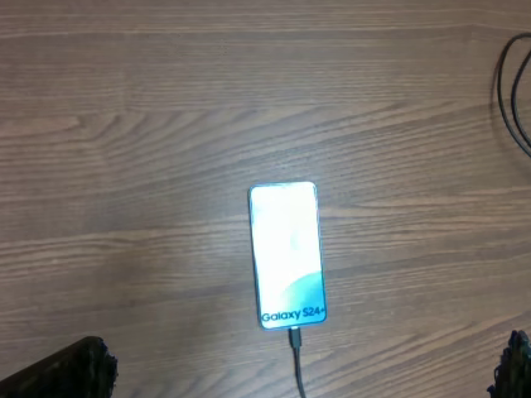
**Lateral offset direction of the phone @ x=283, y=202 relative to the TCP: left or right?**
left

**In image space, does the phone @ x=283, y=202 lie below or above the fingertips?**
above

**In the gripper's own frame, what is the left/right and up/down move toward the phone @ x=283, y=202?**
left 1.2 inches / down 4.6 inches

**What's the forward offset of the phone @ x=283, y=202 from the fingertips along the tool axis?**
13.6 inches

